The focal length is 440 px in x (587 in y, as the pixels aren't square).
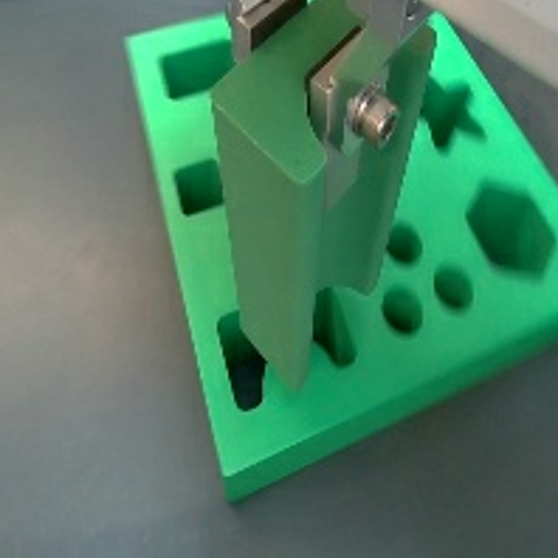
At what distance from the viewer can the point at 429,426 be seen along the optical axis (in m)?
0.258

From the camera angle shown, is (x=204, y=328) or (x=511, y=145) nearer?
(x=204, y=328)

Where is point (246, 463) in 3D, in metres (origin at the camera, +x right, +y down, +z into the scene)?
(-0.014, 0.060, 0.194)

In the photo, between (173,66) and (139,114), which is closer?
(173,66)

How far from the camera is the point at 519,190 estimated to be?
0.268 meters

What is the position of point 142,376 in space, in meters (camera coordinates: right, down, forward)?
(-0.079, 0.042, 0.256)

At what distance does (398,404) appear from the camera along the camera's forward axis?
8.87 inches

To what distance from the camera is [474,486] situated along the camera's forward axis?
0.810 ft

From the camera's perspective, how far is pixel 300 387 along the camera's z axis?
191 millimetres

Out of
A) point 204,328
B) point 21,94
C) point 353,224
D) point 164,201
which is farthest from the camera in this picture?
point 21,94

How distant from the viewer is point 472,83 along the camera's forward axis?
30.1cm

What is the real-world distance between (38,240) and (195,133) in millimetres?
120

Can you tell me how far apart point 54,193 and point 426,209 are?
247 millimetres

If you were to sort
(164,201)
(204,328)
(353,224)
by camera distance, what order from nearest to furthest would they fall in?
(353,224) → (204,328) → (164,201)

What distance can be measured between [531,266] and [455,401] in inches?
3.19

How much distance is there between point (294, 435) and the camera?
20.0 centimetres

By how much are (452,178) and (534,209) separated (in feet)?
0.170

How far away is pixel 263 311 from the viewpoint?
0.540ft

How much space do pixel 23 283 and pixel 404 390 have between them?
23.1cm

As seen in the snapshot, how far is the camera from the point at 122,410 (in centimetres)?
24.8

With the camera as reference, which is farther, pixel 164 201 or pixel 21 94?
pixel 21 94

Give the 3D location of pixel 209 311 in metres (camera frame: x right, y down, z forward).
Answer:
(-0.035, 0.012, 0.221)

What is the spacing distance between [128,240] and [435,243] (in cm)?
19.3
